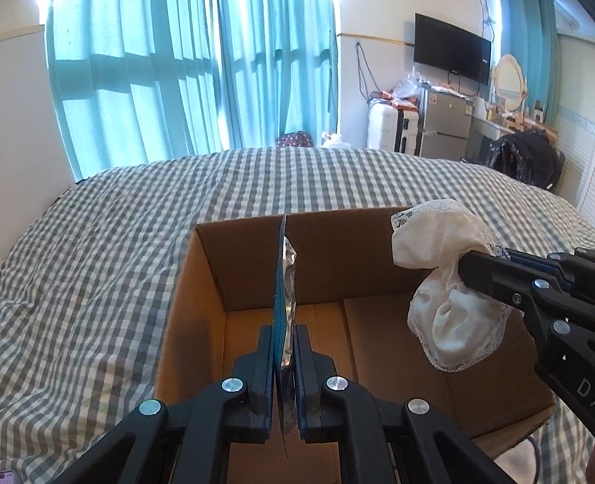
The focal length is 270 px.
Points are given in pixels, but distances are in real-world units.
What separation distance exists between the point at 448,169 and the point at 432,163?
0.124ft

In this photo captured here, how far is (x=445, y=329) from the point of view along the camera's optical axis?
11.9 centimetres

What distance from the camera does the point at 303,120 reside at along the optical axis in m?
2.118

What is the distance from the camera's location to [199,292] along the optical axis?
0.184 metres

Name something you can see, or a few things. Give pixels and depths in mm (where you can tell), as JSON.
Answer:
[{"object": "cardboard box", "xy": [204, 281], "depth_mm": 199}, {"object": "cloth", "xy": [442, 289], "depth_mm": 127}, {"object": "checked bed", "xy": [75, 250], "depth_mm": 319}, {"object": "flat foil packet", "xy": [287, 289]}]

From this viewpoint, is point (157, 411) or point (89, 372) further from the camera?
point (89, 372)

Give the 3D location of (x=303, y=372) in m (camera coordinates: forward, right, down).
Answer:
(0.082, 0.002, 0.044)

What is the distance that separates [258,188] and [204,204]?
91mm

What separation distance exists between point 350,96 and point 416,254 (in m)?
2.093

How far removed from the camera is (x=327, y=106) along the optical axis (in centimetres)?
200.7

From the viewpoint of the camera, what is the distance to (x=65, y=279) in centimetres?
27.7

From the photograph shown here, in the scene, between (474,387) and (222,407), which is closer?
(222,407)

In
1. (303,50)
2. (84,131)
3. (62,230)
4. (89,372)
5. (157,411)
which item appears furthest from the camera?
(303,50)

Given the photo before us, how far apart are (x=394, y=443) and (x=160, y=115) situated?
1.350m

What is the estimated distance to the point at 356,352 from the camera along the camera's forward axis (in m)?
0.223

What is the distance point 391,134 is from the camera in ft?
5.262

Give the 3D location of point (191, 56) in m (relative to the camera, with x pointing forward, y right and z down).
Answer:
(1.249, -0.617, -1.158)

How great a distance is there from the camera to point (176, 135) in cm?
118.1
